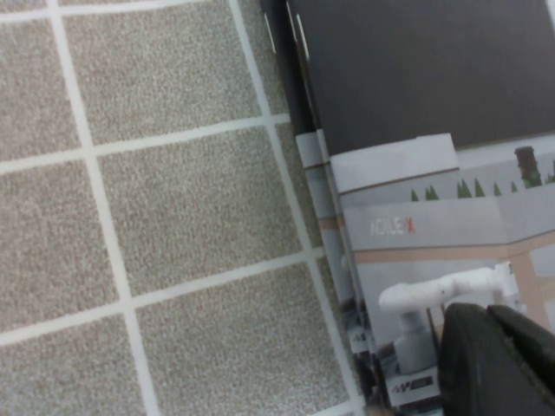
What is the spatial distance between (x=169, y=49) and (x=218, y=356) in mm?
63

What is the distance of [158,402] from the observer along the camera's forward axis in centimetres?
9.3

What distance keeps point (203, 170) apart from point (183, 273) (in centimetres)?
2.1

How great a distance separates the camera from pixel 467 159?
0.404 feet

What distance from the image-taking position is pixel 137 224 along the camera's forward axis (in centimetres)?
9.9

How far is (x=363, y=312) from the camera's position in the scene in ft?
0.348

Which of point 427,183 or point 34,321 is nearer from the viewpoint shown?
point 34,321

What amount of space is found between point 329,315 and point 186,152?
0.144 ft

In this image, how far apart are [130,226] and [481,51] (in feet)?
0.320

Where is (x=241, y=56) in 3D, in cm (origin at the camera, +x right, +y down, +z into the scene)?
(-0.7, -3.4, 11.4)

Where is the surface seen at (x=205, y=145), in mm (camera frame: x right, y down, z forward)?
(-14, -14, 107)

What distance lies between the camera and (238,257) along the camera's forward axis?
0.103 meters

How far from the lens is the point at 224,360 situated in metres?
0.097

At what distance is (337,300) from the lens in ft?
0.352

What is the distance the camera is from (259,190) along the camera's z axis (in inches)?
4.24

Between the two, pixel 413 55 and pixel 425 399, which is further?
pixel 413 55

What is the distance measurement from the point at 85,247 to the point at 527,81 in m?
0.115

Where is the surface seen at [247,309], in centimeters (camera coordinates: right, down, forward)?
(-0.5, 1.8, 10.1)

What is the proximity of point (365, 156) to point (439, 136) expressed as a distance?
2.0 cm

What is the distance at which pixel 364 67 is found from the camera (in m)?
0.121
